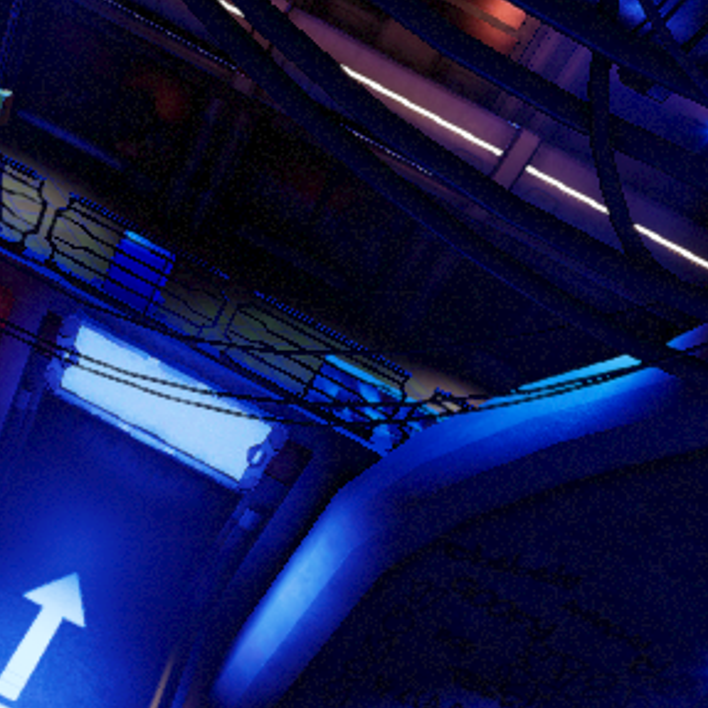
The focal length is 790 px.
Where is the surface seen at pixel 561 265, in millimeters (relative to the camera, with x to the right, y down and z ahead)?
(3968, -1677, 17462)

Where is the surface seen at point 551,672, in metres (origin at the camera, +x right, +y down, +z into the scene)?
(2.67, 4.52, 11.47)

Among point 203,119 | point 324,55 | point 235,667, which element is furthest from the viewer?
point 203,119

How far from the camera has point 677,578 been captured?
423 inches

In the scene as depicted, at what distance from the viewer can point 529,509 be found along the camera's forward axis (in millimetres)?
10485

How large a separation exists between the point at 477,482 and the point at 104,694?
6658 mm

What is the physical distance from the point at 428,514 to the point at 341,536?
4.05ft

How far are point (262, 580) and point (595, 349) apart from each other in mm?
9095

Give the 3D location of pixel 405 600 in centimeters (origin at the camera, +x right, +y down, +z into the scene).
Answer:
(66, 351, 1118)

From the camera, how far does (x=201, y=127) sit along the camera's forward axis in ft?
53.8

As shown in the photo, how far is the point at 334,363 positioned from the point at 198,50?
7.42 metres

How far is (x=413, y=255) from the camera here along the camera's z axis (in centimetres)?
1720

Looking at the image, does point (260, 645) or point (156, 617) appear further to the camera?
point (156, 617)

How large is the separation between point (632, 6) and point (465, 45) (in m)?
1.08

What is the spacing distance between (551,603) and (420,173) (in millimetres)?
8566

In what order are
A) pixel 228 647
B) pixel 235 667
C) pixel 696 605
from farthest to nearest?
pixel 228 647 → pixel 235 667 → pixel 696 605

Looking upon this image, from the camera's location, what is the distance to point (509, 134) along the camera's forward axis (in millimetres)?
15564

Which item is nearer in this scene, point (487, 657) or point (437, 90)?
point (487, 657)

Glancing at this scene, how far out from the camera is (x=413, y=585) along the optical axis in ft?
36.3

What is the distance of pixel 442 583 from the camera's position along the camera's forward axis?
36.1 ft

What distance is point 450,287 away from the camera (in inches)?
699

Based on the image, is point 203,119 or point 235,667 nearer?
point 235,667

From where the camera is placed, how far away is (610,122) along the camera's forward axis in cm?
588
